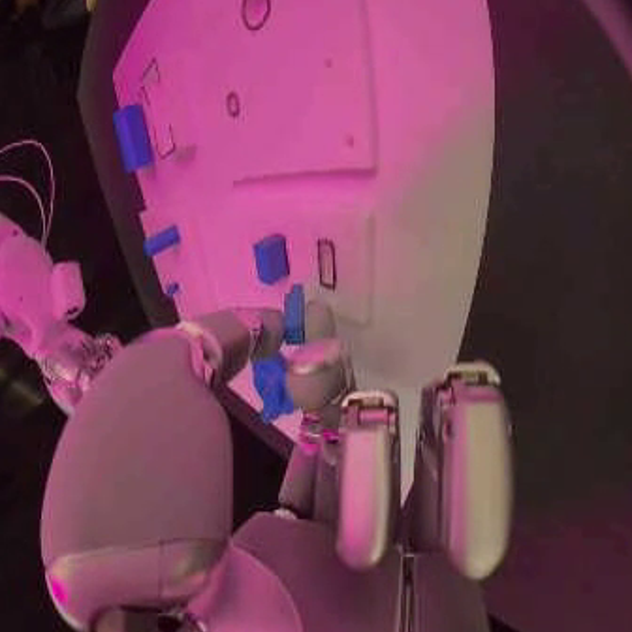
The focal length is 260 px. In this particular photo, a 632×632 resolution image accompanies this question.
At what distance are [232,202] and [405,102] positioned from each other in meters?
0.14

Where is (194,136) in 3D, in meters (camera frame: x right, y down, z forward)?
(-0.093, -0.123, 0.179)

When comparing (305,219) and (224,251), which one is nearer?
(305,219)

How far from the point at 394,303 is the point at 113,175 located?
474 millimetres

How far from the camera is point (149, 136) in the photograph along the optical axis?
211 millimetres

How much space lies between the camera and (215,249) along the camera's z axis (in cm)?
22.3

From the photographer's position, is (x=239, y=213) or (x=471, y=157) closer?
(x=471, y=157)

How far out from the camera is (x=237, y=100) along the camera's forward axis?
0.457 ft

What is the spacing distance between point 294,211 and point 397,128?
7.3 centimetres

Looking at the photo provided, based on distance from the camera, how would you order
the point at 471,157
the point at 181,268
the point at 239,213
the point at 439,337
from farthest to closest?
the point at 181,268, the point at 239,213, the point at 439,337, the point at 471,157

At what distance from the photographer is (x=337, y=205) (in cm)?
13.8

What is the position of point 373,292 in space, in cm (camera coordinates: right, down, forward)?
(3.3, -1.1, 14.7)

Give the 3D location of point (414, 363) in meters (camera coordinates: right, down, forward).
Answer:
(0.061, 0.022, 0.151)

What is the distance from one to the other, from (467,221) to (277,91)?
110 millimetres

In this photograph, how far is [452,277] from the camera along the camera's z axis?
119mm

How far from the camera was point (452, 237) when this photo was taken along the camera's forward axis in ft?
0.37

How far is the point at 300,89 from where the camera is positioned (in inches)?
4.61

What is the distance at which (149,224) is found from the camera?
293 mm

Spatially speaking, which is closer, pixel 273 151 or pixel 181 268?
pixel 273 151

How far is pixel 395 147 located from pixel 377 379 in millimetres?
114

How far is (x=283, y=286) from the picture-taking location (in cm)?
18.3

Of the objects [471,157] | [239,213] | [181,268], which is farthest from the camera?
[181,268]

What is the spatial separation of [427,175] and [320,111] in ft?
0.19
